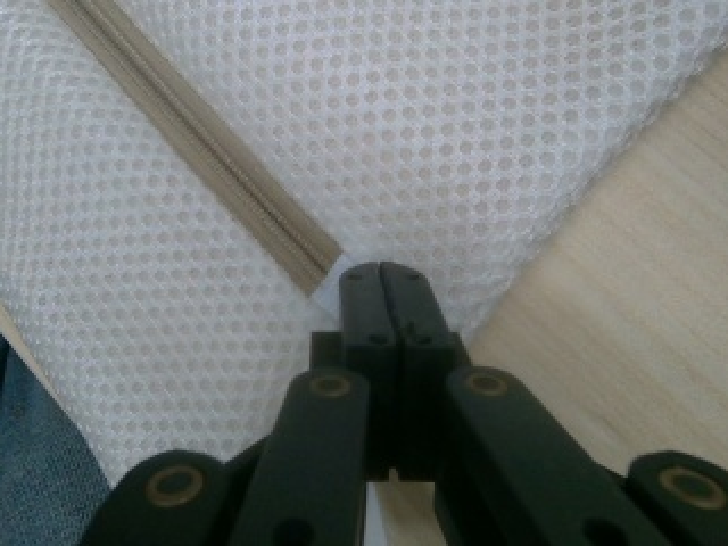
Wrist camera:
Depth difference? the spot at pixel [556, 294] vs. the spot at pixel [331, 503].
0.061m
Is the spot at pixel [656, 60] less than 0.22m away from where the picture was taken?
yes
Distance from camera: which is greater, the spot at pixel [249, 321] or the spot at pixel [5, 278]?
the spot at pixel [5, 278]
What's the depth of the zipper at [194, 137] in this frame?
0.120m
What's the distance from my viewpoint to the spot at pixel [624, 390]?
0.107m
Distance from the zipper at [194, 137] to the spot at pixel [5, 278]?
0.062m
